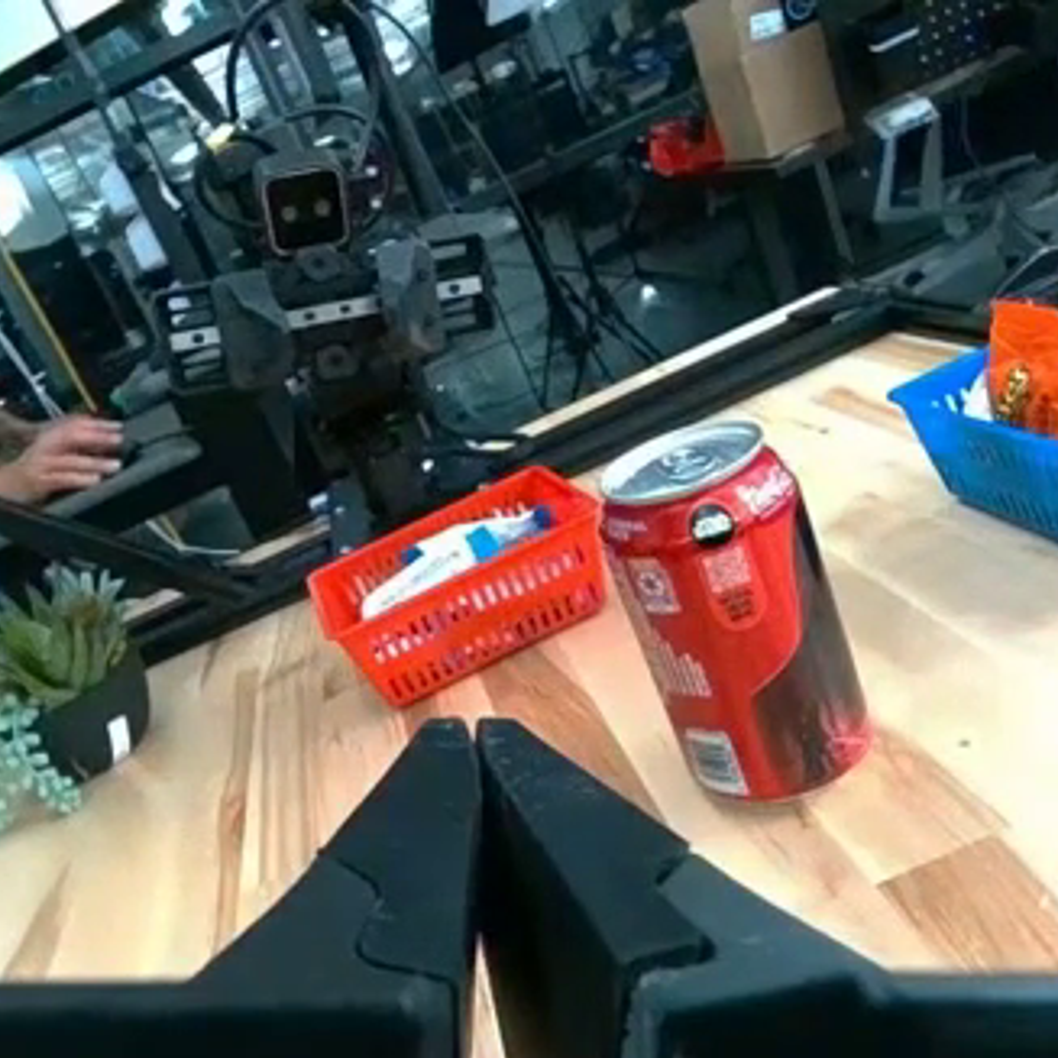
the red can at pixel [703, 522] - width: 0.06 meters.
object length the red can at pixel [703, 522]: 0.13 meters.
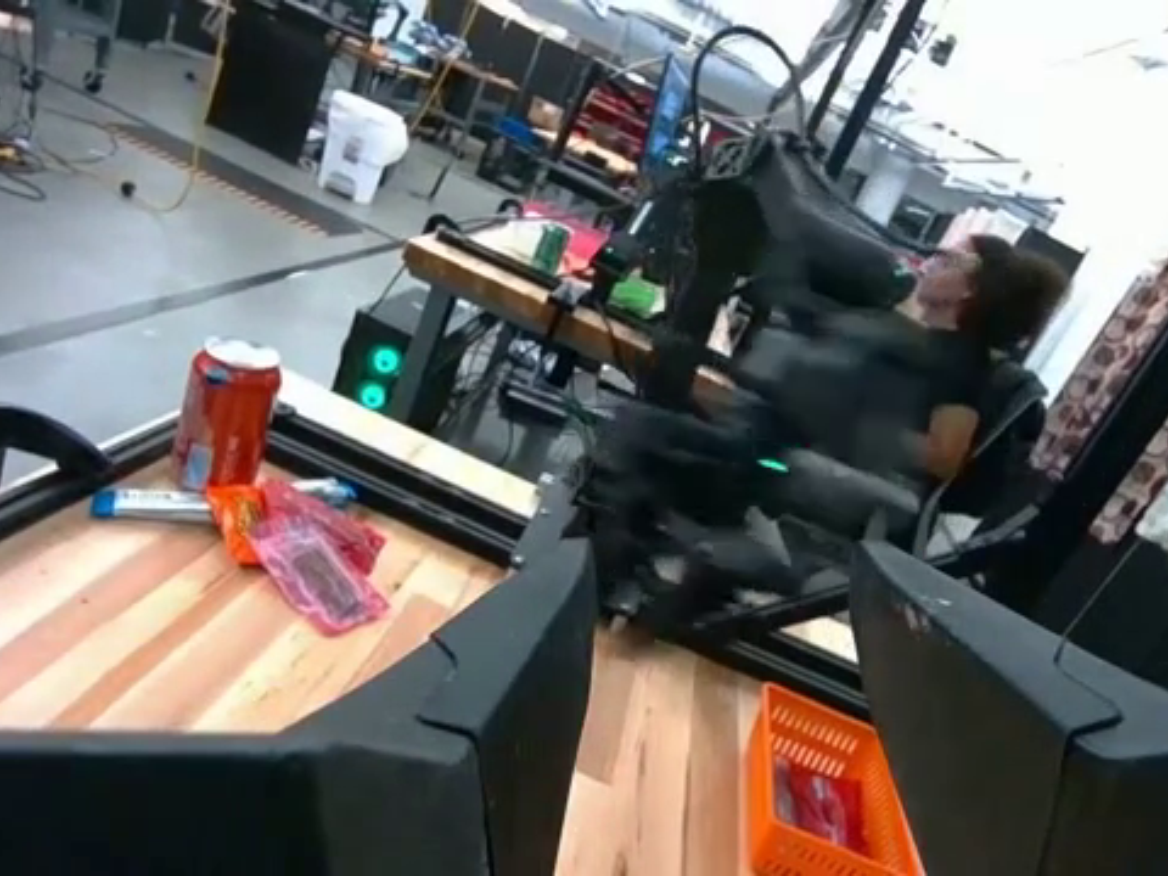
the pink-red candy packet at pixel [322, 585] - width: 0.06 meters.
